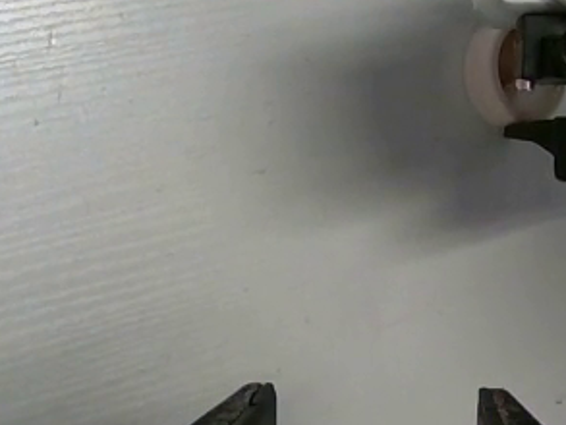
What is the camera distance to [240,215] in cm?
30.0

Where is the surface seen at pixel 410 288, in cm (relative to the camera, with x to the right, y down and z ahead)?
(5.7, 3.4, 33.3)

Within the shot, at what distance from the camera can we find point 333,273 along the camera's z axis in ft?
1.040

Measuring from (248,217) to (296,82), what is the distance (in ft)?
0.186

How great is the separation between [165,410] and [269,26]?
151mm

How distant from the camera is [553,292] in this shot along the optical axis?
1.212 feet

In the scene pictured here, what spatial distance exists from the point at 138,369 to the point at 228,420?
0.560ft

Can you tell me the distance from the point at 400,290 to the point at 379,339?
0.023 meters

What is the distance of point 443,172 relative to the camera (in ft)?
1.115

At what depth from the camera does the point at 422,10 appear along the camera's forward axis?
334 mm

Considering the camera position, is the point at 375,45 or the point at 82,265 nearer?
the point at 82,265

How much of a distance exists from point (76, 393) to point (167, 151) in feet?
0.301

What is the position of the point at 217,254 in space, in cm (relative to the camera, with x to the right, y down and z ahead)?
(-2.4, 1.6, 29.6)

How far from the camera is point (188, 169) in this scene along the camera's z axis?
0.957 feet

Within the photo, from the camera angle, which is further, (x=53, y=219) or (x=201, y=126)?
(x=201, y=126)

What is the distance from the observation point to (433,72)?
0.337m

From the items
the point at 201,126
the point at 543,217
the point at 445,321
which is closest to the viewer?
the point at 201,126

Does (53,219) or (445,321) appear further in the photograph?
(445,321)

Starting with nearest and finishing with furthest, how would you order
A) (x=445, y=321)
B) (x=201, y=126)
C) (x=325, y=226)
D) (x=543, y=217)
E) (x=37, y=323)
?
(x=37, y=323) → (x=201, y=126) → (x=325, y=226) → (x=445, y=321) → (x=543, y=217)

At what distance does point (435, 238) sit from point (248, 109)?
102 millimetres

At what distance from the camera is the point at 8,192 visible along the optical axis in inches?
10.52

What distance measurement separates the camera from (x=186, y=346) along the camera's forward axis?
0.291 m

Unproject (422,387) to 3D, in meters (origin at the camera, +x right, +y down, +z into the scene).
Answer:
(0.063, 0.080, 0.337)
